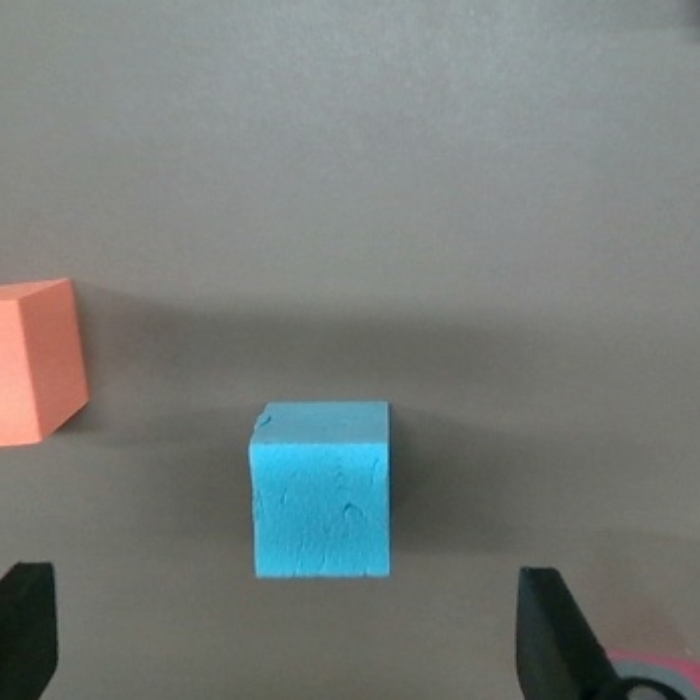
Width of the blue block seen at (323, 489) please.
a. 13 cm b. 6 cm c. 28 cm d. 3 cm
b

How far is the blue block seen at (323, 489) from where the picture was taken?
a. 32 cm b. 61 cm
a

